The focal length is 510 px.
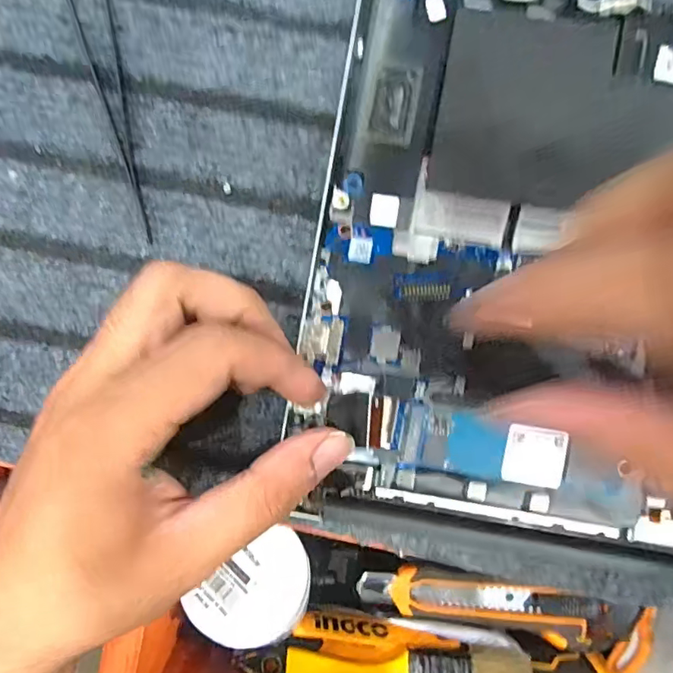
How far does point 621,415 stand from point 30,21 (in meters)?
0.253

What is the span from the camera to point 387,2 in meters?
0.212

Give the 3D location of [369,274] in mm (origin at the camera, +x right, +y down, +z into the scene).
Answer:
(11, -22, 202)

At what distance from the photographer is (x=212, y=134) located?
213mm

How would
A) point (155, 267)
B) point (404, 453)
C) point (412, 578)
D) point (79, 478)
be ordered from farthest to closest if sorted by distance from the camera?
point (412, 578), point (404, 453), point (155, 267), point (79, 478)

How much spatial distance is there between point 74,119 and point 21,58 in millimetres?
32

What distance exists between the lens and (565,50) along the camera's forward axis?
22.1 centimetres

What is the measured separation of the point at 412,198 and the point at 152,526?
15.1cm

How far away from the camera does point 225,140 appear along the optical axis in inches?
8.40

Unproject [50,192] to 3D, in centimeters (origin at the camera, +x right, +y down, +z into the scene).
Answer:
(-11.8, -5.8, 20.3)

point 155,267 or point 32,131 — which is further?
point 32,131

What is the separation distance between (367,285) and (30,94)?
15.8 centimetres

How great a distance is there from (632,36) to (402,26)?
86 millimetres

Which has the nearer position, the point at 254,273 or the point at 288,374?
the point at 288,374

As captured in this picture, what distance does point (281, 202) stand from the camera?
0.699 ft

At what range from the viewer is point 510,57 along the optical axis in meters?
0.219

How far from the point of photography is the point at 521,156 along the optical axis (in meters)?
0.215

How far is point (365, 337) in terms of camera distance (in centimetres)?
19.8

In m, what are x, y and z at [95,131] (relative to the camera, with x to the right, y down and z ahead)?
(-0.100, -0.082, 0.208)

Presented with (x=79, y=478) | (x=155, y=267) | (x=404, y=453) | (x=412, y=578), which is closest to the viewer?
(x=79, y=478)

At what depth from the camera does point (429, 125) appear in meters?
0.208

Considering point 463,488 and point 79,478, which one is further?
point 463,488

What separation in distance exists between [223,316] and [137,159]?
0.279ft
